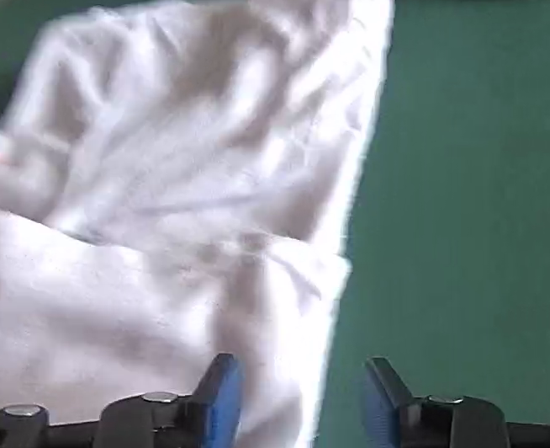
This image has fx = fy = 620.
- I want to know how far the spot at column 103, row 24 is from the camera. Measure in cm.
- Approximately 40.2cm.
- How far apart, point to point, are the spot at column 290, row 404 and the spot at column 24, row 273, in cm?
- Approximately 10.6cm.
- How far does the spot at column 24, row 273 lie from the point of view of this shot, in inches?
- Approximately 8.3in.
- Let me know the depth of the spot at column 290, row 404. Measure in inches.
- Approximately 6.8in.
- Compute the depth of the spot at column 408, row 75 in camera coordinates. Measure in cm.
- Approximately 32.9cm.
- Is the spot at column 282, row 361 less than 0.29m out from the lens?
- Yes.
